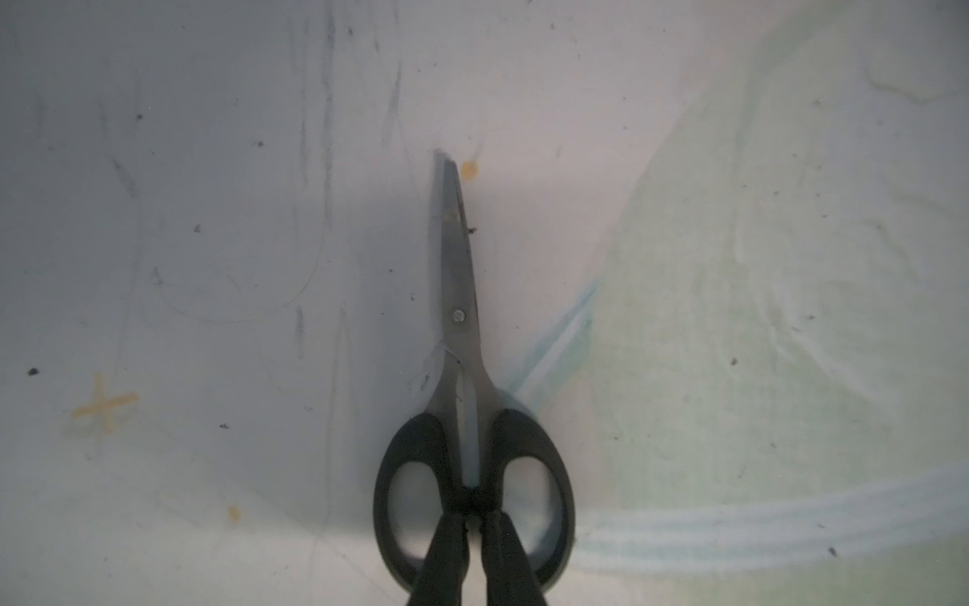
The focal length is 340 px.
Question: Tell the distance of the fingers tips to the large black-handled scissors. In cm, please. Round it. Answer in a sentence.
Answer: The gap between the jaw tips and the large black-handled scissors is about 2 cm.

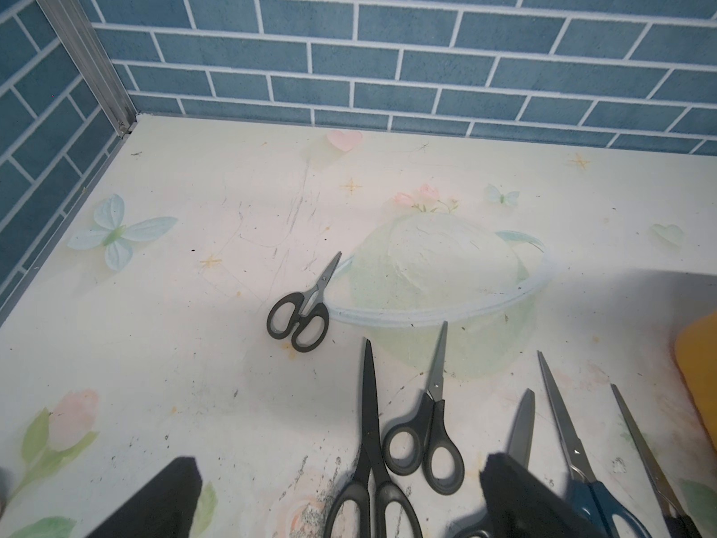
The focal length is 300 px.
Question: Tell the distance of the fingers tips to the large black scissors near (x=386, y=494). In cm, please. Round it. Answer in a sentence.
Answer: The gap between the jaw tips and the large black scissors near (x=386, y=494) is about 16 cm.

